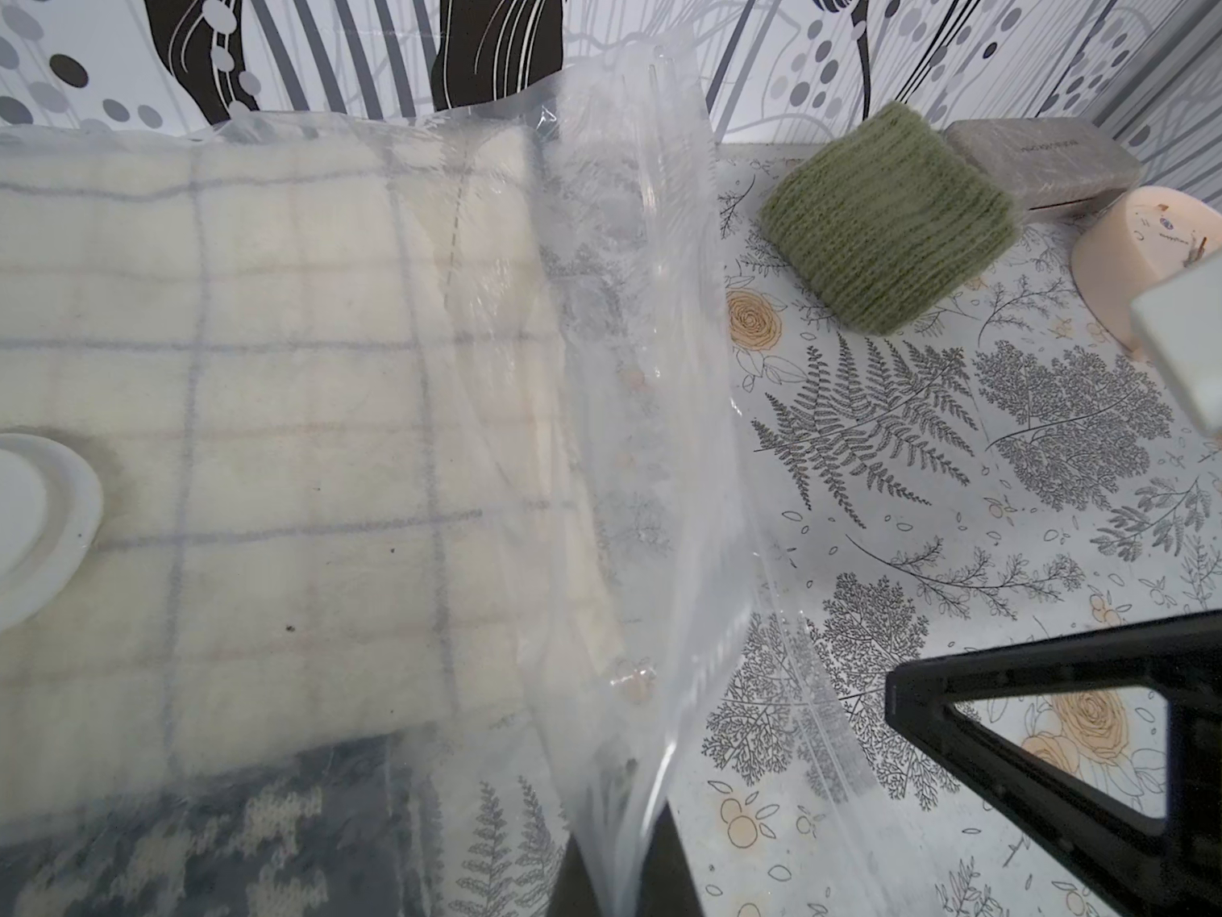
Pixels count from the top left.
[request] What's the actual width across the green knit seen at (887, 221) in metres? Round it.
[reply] About 0.11m, judging by the image.
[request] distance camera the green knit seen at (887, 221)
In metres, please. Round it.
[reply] Close to 0.29m.
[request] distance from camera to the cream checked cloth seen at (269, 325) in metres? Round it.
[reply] Looks like 0.19m.
